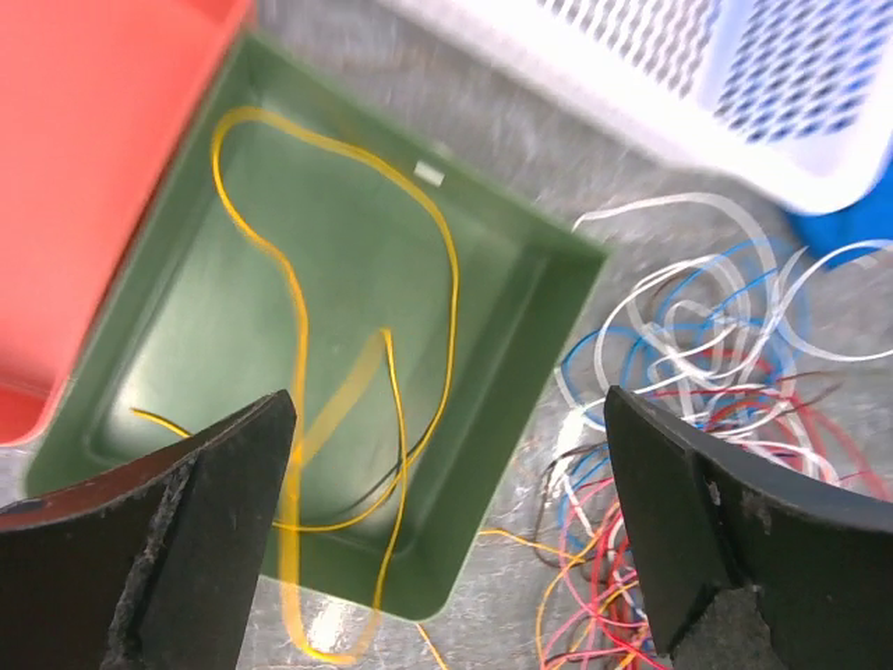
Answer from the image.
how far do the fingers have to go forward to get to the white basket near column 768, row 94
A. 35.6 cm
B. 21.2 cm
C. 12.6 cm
B. 21.2 cm
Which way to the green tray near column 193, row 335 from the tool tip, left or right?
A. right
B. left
B. left
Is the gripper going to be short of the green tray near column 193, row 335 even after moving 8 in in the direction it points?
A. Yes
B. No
B. No
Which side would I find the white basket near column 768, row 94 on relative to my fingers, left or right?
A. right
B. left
A. right
